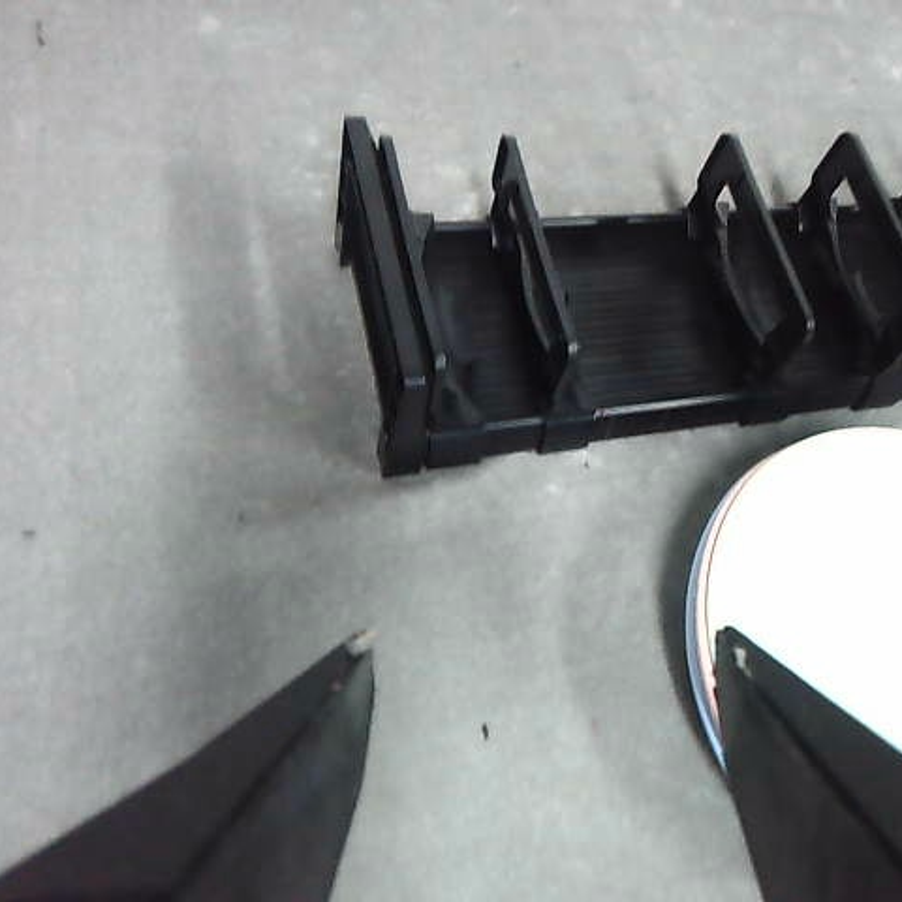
forward distance from the fingertips along the tool axis to the black rack seen at [525, 333] (cm): 28.2
left or right from the gripper to the black rack seen at [525, 333]: left
